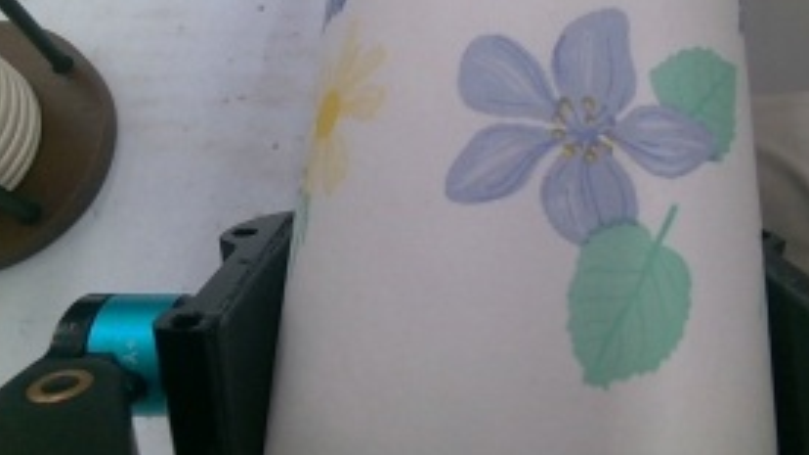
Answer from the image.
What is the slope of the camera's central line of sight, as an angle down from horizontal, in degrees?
68 degrees
